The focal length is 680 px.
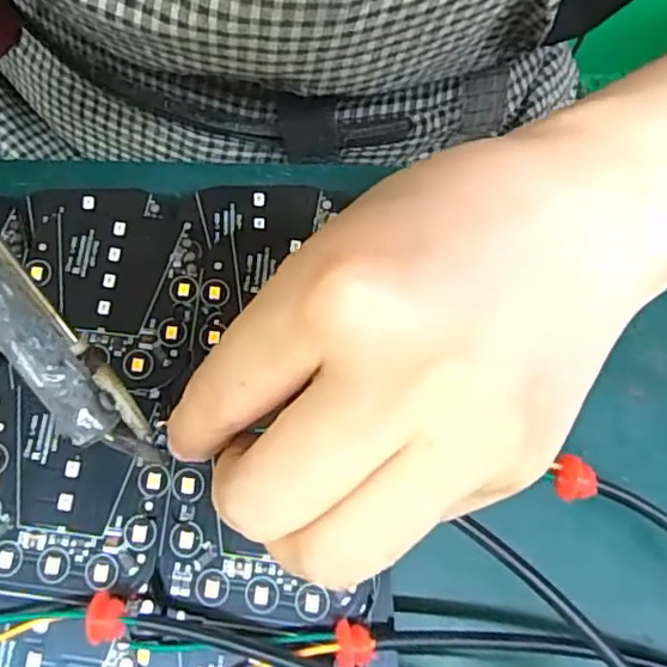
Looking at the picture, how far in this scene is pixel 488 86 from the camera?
1.027 ft

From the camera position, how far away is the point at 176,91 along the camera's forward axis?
10.66 inches

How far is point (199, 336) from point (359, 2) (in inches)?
3.95

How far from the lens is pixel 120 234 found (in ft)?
0.646

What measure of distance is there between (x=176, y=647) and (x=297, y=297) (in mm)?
102

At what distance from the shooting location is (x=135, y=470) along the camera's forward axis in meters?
0.181

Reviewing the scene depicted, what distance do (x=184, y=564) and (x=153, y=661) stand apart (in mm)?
23

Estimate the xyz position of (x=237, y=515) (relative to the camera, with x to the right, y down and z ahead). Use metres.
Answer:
(-0.020, 0.035, 0.136)

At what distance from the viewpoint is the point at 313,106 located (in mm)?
267

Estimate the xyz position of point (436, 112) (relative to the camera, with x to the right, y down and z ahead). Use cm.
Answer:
(4.4, -10.2, 31.0)

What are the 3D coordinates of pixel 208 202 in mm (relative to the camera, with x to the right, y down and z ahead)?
(-41, -42, 207)

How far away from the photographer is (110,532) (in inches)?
6.93

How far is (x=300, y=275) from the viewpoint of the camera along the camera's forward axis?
0.409 feet

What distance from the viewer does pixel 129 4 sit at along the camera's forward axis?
17.9cm

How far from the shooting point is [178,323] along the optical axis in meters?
0.193

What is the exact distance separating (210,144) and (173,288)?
0.123 metres
